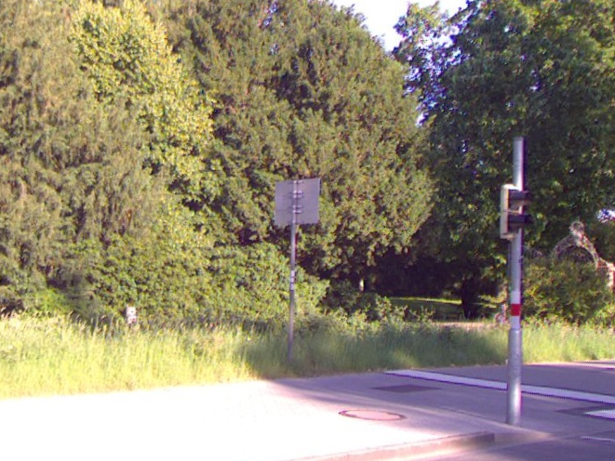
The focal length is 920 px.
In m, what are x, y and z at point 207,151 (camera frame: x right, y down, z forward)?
(-4.20, -3.16, 38.42)

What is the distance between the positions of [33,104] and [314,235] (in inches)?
523

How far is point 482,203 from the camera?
5235cm

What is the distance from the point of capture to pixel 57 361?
41.8ft

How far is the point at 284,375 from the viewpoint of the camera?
50.8 ft

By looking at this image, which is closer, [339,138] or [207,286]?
[207,286]

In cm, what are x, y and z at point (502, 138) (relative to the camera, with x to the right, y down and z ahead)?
(939, -431, 4967)

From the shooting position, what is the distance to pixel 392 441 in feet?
30.9

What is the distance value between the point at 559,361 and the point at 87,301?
47.0 feet

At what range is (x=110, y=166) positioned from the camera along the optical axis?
30.1 m

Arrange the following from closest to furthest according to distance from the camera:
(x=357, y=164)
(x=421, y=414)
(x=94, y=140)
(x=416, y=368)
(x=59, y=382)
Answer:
(x=421, y=414) → (x=59, y=382) → (x=416, y=368) → (x=94, y=140) → (x=357, y=164)

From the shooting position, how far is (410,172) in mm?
39904

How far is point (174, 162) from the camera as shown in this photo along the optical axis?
35.9m

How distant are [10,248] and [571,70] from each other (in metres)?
30.6

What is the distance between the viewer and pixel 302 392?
13285 millimetres

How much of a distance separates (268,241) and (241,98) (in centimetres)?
594

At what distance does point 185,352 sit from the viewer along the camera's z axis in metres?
14.8

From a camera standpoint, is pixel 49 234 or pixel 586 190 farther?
pixel 586 190

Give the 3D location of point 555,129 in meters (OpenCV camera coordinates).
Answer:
(12.02, -4.79, 50.54)

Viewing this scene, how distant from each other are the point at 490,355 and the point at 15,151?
17.5m

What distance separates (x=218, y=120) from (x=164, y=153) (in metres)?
5.10

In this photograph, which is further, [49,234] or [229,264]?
[229,264]

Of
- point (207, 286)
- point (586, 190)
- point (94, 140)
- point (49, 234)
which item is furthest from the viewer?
point (586, 190)
